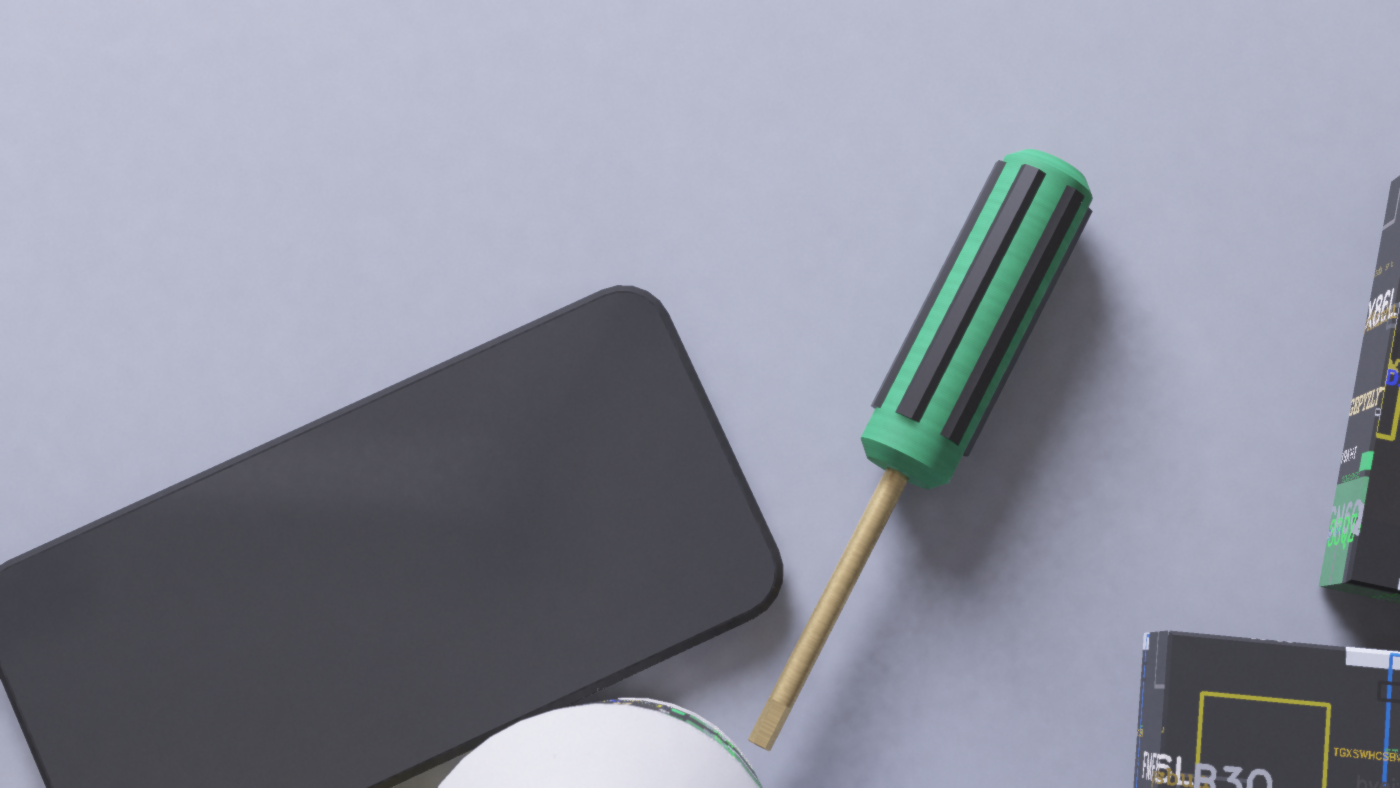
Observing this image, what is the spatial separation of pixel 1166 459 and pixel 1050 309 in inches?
1.60

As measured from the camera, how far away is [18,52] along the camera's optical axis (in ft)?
1.65

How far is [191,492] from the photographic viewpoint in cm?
48.3

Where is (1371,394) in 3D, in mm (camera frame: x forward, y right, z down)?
(475, 140, 0)

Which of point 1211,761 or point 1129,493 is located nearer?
point 1211,761

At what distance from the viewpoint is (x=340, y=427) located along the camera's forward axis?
48.4cm

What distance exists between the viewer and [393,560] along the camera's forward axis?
1.576 ft

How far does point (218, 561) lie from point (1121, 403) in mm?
196

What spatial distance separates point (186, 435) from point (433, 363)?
55 millimetres

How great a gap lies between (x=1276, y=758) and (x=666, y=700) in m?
0.13

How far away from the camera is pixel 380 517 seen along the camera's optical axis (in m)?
0.48

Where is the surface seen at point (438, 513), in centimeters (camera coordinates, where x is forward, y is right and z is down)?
(48.2, -5.5, 2.5)

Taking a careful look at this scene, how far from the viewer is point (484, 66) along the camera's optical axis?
502 mm

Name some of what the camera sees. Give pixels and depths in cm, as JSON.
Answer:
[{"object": "screwdriver", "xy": [951, 367], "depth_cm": 47.1}]

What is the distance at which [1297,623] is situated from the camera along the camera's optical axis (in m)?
0.49

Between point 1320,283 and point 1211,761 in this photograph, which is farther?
point 1320,283

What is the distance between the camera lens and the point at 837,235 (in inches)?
19.56
